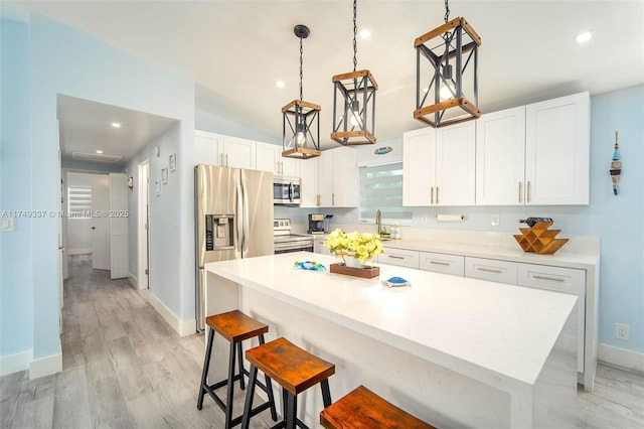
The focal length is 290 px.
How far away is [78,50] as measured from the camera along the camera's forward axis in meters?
2.53

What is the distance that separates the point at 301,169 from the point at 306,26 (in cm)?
248

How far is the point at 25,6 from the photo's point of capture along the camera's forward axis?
225 cm

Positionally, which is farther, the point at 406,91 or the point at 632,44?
the point at 406,91

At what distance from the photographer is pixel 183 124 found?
319cm

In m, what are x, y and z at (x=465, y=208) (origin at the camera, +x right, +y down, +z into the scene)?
(1.66, -0.06, 3.40)

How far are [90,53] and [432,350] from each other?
11.3 feet

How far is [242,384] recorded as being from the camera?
86.3 inches

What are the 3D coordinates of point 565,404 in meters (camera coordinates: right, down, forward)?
(0.91, 0.71, 1.11)

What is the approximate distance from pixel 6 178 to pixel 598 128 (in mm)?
5040

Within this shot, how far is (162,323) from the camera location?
3486 millimetres

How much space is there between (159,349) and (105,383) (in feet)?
1.84

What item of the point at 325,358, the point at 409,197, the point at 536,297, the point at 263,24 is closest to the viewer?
the point at 536,297

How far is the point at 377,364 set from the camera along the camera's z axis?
134 cm

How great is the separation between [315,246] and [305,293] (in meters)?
2.99

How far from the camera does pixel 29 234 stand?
248cm

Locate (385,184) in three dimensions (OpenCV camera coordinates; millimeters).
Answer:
(929, -432, 4277)

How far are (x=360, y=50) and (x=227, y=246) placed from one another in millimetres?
2412

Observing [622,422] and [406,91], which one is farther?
[406,91]

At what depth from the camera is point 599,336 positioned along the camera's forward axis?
258 centimetres

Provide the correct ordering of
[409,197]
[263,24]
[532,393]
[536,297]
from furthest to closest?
1. [409,197]
2. [263,24]
3. [536,297]
4. [532,393]

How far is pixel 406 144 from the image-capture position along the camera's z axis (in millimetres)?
3568

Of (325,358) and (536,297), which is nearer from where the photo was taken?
(536,297)
